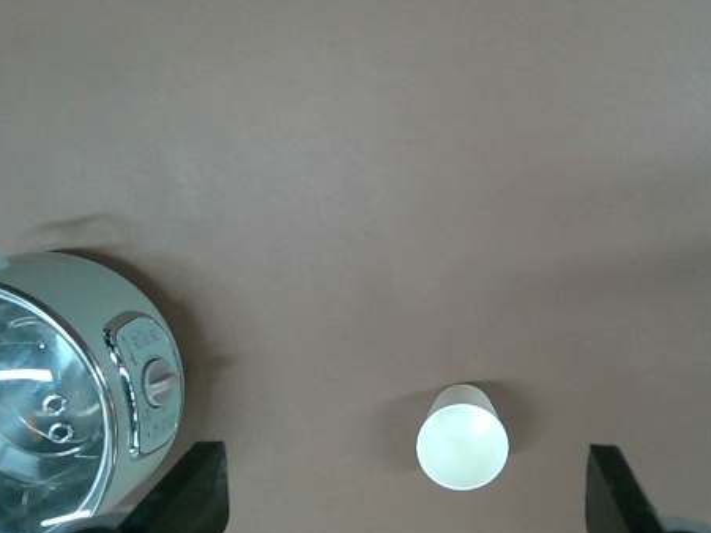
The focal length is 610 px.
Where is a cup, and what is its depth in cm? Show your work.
Position in the image: (462, 445)
Endpoints: (426, 420), (505, 461)
Span in the image = sqrt((505 - 426)^2 + (461 - 420)^2) = 89 px
Physical span ≈ 7.2 cm
Distance = focal length * physical span / span in the image = 610 * 7.2 / 89 = 49.3 cm
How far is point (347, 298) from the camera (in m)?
0.590
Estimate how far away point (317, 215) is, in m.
0.583
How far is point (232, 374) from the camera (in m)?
0.602
